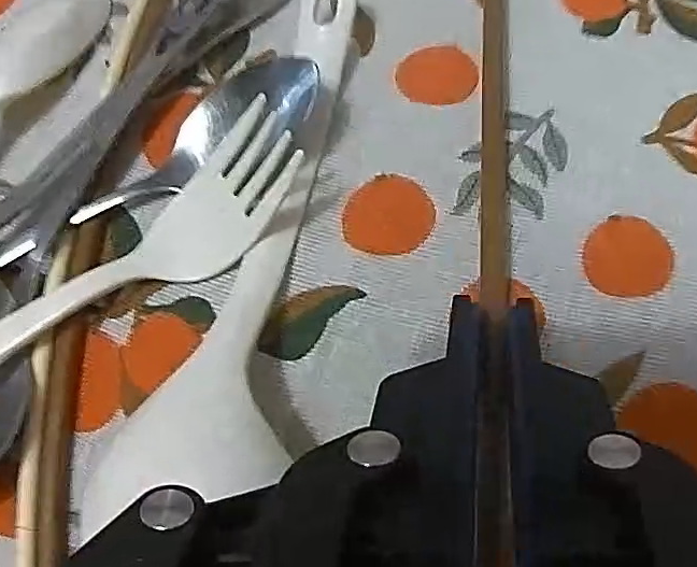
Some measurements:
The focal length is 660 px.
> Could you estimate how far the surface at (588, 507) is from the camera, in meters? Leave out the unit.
0.076
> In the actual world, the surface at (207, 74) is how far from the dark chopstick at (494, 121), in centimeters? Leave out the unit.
8.1
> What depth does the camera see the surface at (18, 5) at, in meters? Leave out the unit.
0.204
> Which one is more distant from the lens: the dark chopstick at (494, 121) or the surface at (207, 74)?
surface at (207, 74)
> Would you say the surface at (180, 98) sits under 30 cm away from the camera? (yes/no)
yes
